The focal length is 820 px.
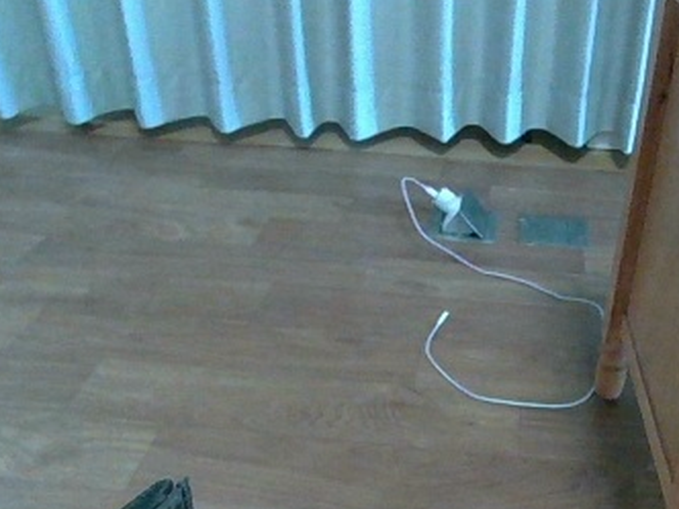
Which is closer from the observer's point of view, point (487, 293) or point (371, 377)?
point (371, 377)

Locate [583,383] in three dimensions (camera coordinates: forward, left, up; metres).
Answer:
(1.000, -0.310, -0.162)

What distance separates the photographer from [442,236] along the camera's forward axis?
1.37 metres

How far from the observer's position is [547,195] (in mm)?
1521

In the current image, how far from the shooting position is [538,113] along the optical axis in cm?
165.3

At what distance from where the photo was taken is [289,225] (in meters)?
1.41

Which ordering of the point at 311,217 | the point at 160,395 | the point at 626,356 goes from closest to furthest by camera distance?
the point at 626,356 < the point at 160,395 < the point at 311,217

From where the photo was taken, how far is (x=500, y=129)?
1.66 m

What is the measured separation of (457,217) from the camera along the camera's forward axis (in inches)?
54.80

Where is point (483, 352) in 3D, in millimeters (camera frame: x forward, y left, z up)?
(1067, -192, -130)

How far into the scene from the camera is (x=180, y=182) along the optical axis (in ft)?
5.16

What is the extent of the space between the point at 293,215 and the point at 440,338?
444 millimetres

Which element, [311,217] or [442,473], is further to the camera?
[311,217]

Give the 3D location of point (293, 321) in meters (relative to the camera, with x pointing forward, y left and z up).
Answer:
(1.144, 0.062, -0.095)

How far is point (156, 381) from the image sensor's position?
103.5 cm

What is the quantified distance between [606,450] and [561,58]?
932mm

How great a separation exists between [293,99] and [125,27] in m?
0.33

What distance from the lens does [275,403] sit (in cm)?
98.6

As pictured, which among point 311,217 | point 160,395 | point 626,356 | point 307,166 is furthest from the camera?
point 307,166

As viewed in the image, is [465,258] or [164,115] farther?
[164,115]

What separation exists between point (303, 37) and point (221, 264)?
1.817 ft

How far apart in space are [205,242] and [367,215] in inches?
11.02

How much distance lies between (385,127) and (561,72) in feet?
1.21
